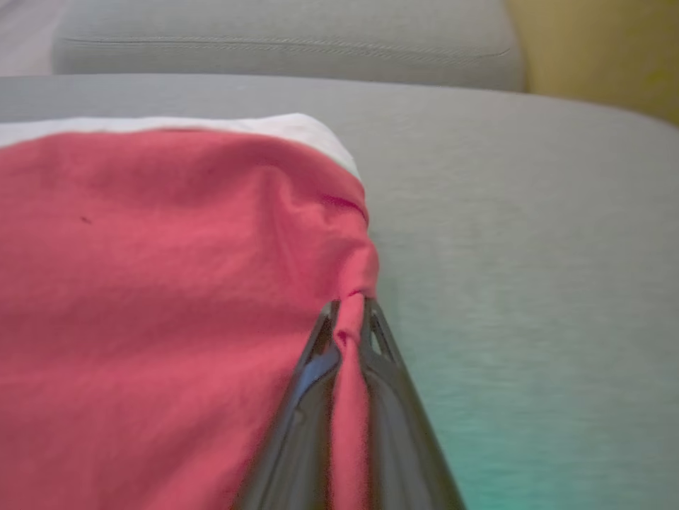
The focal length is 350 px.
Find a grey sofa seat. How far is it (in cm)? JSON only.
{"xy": [407, 41], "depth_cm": 35.8}
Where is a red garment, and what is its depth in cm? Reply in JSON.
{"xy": [95, 365], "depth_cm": 11.0}
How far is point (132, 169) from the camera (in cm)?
14.9
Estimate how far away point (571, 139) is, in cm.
21.3
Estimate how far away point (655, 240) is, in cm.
16.5
